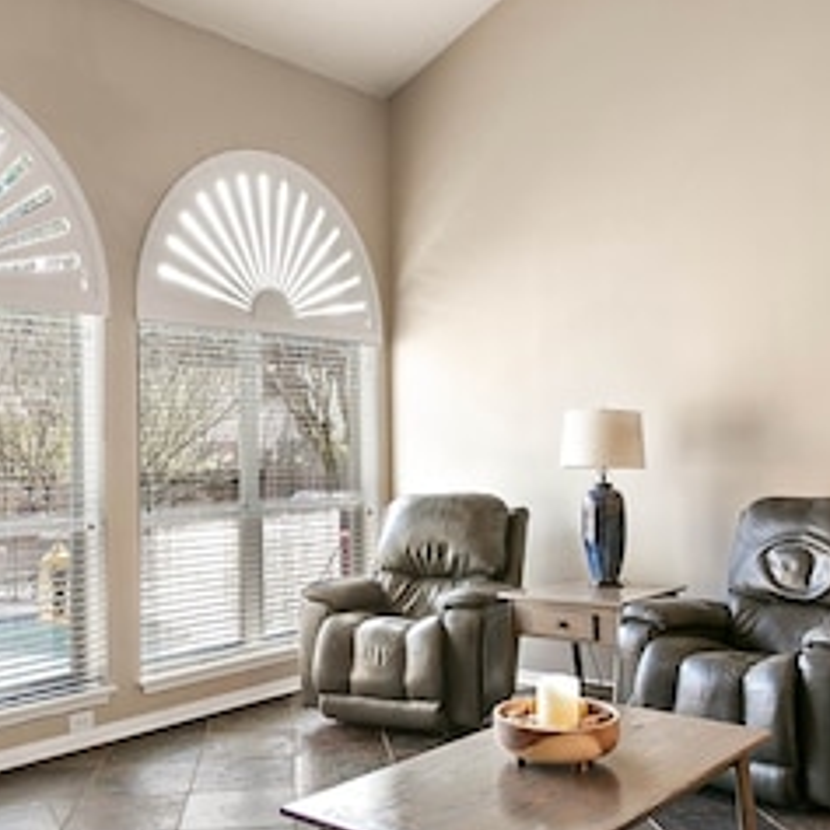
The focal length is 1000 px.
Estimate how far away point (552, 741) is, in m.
2.25
